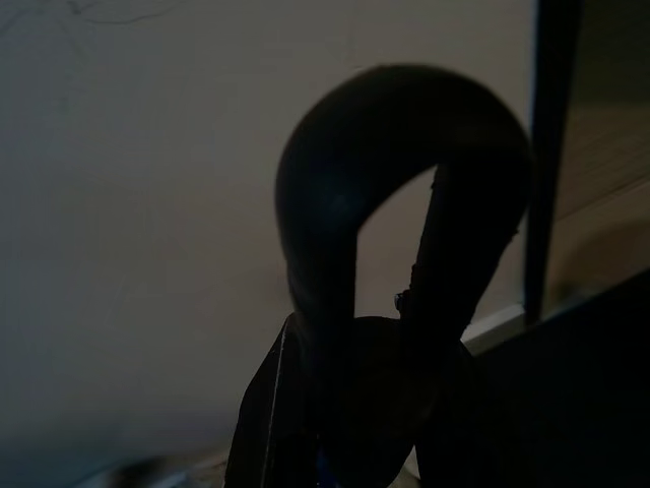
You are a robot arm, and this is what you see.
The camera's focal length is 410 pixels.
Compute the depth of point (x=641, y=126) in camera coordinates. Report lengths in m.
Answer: 0.780m
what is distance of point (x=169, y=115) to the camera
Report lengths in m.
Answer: 0.262m
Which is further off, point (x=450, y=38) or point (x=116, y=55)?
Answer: Point (x=450, y=38)
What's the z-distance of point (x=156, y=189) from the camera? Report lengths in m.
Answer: 0.297m
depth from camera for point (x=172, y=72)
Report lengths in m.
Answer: 0.245m
